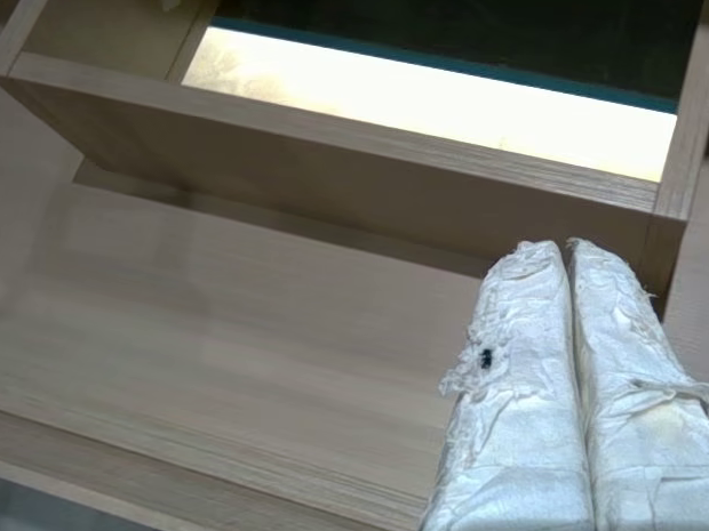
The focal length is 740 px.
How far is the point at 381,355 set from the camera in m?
0.48

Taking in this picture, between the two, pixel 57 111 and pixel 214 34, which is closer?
pixel 57 111

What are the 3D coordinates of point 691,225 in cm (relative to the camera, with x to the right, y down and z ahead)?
(22.0, -2.7, 45.9)

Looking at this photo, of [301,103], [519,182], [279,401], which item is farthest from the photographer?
[301,103]

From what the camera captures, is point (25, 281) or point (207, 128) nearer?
point (207, 128)

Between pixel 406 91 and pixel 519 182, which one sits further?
pixel 406 91

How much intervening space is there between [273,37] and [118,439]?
0.34m

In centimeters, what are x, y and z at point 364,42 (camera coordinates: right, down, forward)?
(1.0, -17.8, 61.7)

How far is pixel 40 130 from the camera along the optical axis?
0.61m

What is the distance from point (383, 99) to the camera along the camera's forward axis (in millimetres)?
587

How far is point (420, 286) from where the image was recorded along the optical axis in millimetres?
492

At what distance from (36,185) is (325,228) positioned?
221mm

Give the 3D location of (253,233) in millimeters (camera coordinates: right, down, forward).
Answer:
(-67, -21, 537)

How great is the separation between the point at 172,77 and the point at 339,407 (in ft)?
0.99

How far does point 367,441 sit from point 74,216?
0.27 m

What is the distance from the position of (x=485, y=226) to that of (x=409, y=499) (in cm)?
17.0

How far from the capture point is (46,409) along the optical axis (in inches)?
20.81

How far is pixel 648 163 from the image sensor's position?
509 millimetres

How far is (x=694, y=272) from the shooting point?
1.470ft

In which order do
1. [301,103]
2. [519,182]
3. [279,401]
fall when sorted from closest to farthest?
[519,182]
[279,401]
[301,103]

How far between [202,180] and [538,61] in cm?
26.7

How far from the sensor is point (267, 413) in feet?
1.60

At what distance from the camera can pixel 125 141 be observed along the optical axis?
51.6cm
